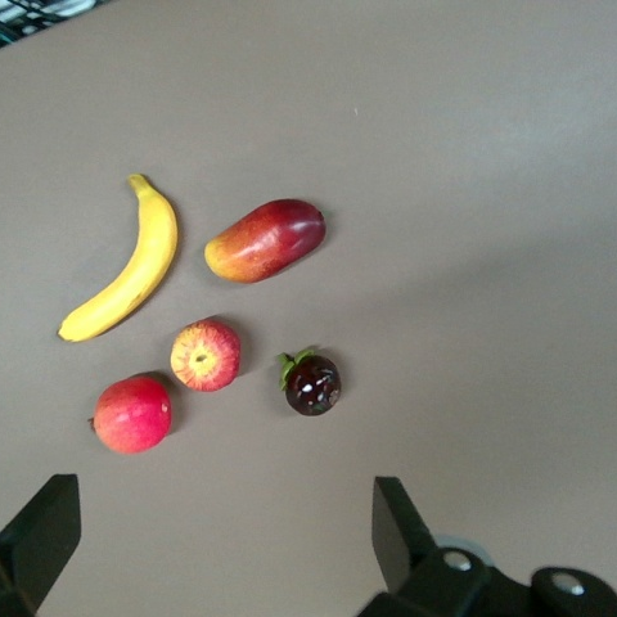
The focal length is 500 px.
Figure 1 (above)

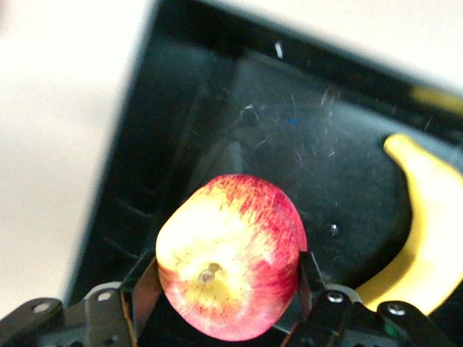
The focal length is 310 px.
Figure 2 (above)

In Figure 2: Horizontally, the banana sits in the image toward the right.
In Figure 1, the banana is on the left.
